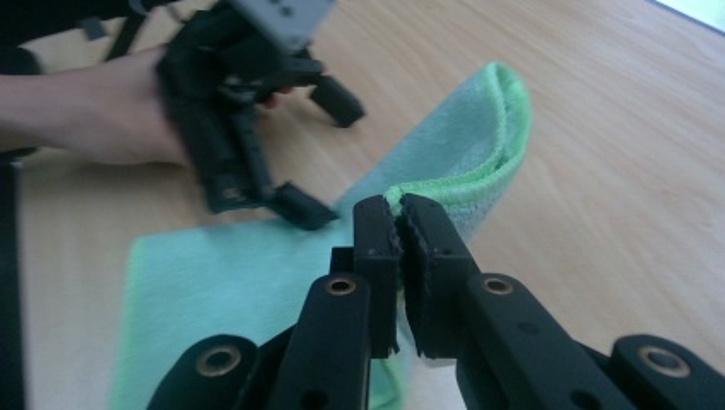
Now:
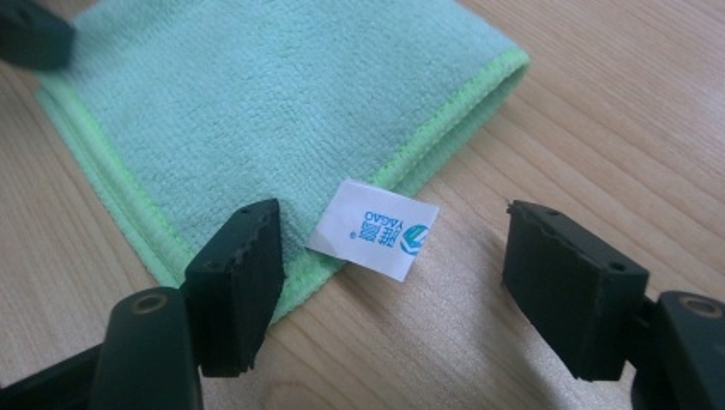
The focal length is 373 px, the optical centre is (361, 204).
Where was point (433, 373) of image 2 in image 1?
out of view
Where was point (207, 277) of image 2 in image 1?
on the gripper
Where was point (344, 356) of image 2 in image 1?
out of view
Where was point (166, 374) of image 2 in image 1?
on the gripper
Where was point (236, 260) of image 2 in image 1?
on the gripper
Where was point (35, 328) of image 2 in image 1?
out of view
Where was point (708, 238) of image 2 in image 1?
out of view
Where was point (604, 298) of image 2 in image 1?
on the gripper
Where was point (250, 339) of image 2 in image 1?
on the gripper
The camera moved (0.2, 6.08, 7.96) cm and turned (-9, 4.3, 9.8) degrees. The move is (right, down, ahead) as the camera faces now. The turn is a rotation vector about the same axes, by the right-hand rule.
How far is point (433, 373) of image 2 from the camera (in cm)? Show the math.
In image 1: out of view, so can't triangulate
Depth by eye ≈ 9.6 cm
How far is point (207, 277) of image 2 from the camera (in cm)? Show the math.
In image 1: it moves with the camera, so can't triangulate
Depth by eye ≈ 6.2 cm
